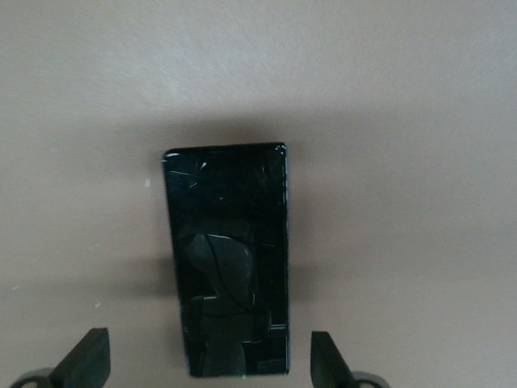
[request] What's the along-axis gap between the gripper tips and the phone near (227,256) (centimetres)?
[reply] 3.6
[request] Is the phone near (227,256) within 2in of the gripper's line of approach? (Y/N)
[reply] Y
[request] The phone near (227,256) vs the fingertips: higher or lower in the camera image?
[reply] higher
